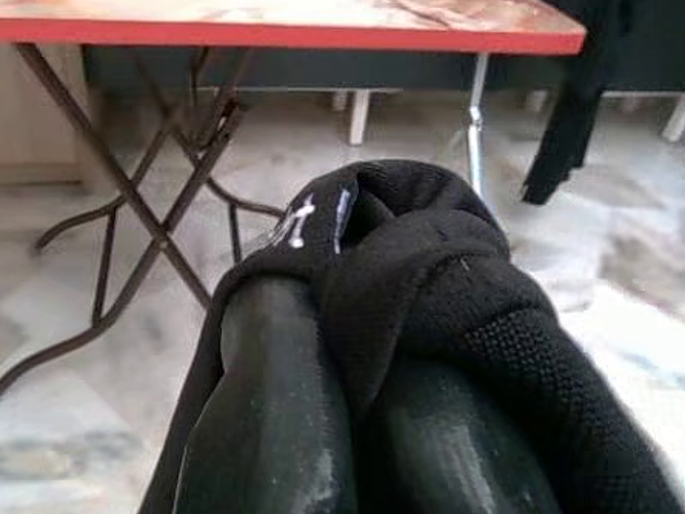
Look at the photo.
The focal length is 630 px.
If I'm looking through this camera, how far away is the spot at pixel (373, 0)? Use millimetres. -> 596 mm
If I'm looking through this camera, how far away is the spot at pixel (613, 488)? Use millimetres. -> 65 mm
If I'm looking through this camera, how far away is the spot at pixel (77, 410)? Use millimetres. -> 1013 mm
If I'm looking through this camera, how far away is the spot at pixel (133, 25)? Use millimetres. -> 492 mm
